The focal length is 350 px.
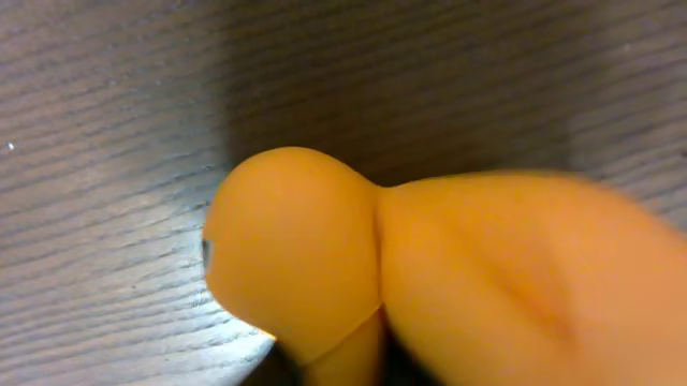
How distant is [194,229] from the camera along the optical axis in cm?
10.7

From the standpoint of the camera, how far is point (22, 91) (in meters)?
0.092

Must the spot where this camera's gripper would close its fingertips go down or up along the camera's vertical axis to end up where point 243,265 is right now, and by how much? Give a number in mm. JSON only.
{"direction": "up", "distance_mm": 17}

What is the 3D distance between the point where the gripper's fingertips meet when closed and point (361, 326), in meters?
0.015

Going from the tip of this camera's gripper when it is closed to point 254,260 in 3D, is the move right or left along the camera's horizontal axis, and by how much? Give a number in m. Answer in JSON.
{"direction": "left", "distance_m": 0.020}

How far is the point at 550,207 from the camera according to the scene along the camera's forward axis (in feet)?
0.313

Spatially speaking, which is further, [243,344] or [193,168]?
[243,344]

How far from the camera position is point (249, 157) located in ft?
0.328

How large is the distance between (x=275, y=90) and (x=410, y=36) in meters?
0.039

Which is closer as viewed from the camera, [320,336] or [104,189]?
[320,336]

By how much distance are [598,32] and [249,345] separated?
0.143 metres

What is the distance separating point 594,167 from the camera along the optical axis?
0.106 m

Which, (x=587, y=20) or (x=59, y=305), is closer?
(x=587, y=20)

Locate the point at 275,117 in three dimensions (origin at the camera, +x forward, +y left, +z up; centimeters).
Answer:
(9.7, 1.8, 2.1)

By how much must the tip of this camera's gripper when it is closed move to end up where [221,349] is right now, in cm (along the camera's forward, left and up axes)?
(2.7, 4.1, -2.0)

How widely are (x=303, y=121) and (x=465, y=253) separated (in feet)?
0.181

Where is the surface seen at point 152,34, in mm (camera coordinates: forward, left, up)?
(89, 48, 40)

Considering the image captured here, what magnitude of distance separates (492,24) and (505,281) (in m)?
0.067

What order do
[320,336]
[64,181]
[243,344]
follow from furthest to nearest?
[243,344], [64,181], [320,336]

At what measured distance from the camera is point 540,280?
0.089m

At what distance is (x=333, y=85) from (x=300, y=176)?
27mm

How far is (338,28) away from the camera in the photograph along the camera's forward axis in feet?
0.296

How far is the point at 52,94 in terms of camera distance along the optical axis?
92 mm

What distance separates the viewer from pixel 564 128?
101 mm

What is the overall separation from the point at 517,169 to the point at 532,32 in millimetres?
38

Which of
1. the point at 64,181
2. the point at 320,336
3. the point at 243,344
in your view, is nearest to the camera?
the point at 320,336

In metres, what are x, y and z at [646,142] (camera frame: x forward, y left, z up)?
(0.104, -0.092, 0.015)
